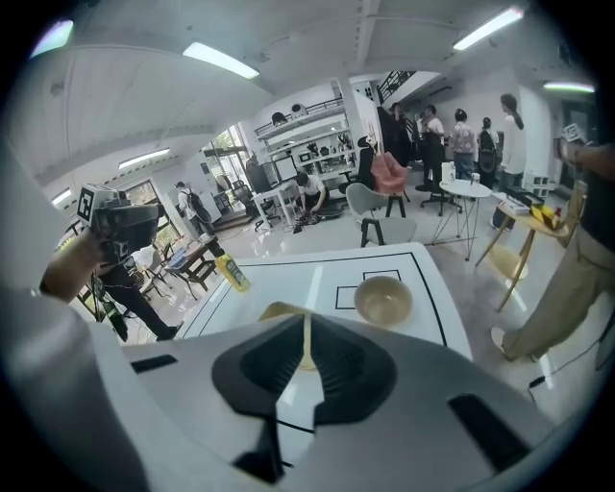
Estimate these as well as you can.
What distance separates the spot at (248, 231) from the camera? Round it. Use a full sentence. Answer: In this image, the depth of the spot at (248, 231) is roughly 132 inches.
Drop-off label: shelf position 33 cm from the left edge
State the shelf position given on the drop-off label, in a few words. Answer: 33 cm from the left edge
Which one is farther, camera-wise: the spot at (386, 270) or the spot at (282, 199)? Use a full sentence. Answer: Checking the spot at (386, 270) against the spot at (282, 199), the farther from the camera turns out to be the spot at (282, 199).
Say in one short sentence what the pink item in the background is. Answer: It is a pink chair.
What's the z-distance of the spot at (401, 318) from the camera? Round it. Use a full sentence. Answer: In this image, the depth of the spot at (401, 318) is roughly 9 inches.
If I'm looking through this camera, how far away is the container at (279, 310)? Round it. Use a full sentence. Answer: The camera depth at the container at (279, 310) is 13 inches.
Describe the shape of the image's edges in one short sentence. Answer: The view is a wide fisheye one, with curved dark corners around it.
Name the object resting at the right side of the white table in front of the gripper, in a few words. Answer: a tan bowl
